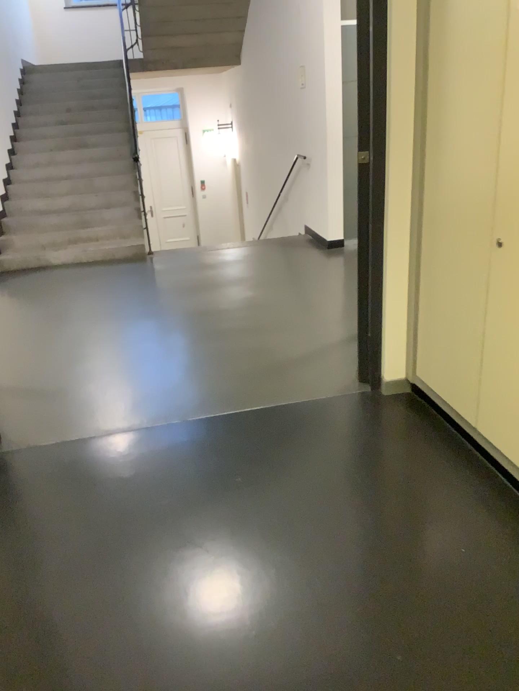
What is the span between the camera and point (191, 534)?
7.02ft

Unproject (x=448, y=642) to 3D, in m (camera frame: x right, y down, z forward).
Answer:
(0.54, 0.86, 1.63)

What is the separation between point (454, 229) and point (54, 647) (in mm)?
2029

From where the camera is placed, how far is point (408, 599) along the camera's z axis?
5.84ft

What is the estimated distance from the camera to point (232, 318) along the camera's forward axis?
4.31 m

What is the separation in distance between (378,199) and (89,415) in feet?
6.05

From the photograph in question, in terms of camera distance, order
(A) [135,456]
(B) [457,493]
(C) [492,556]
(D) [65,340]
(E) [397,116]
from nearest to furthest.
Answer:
(C) [492,556]
(B) [457,493]
(E) [397,116]
(A) [135,456]
(D) [65,340]

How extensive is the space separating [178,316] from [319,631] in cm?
306

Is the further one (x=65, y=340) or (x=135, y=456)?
(x=65, y=340)

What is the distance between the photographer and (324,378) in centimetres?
328

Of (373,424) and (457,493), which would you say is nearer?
(457,493)

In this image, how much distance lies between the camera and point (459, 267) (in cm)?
231

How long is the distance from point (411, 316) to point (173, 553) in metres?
1.59

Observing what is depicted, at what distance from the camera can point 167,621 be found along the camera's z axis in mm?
1781

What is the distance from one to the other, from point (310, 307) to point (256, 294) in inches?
23.3

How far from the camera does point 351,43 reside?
2.57m

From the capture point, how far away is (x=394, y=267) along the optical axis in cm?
275

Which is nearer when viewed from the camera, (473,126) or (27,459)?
(473,126)

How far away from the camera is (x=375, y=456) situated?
8.23 feet

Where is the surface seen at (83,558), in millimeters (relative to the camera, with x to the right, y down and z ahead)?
(-622, 788, 2062)

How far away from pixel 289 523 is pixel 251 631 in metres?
0.49

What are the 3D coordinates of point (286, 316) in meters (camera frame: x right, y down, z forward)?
(0.21, -0.16, 4.27)

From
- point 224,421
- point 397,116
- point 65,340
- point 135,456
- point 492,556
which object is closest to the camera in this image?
point 492,556
